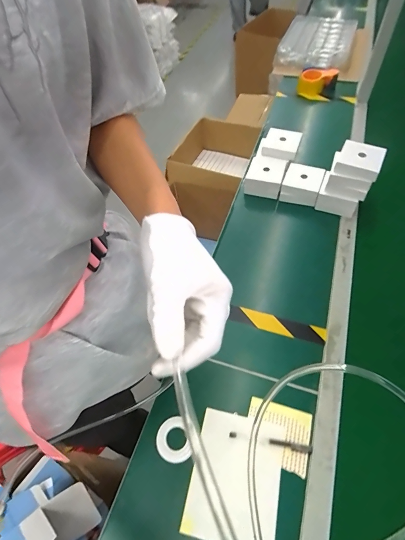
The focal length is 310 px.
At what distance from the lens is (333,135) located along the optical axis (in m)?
1.345

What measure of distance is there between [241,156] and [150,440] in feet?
5.428

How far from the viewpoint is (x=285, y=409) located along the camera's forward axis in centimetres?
59.3

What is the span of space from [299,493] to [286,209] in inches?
27.28

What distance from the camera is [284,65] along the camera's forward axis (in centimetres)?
148.4

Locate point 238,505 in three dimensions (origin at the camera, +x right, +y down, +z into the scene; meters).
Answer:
(0.059, 0.389, 0.513)

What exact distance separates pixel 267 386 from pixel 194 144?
1820mm

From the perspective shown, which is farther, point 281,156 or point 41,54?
point 281,156

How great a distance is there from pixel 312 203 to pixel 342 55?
1.256 metres

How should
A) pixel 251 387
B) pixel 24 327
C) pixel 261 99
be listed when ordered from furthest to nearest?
1. pixel 261 99
2. pixel 251 387
3. pixel 24 327

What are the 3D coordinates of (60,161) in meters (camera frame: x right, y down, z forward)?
(-0.123, -0.094, 0.270)

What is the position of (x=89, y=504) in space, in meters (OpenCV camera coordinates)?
(-0.225, 0.468, 0.619)

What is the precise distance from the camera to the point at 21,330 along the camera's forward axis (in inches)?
12.42

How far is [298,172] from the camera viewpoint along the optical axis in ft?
2.984

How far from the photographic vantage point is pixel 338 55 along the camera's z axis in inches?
66.43

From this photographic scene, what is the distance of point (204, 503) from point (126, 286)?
0.388 metres

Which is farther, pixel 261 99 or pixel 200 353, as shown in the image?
pixel 261 99

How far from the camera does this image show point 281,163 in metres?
0.938

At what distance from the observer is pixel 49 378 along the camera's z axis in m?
0.373

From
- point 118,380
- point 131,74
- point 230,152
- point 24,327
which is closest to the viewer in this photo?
point 24,327

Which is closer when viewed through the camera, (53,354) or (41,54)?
(41,54)

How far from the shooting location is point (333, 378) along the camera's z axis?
608mm

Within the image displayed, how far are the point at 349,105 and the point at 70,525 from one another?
62.53 inches
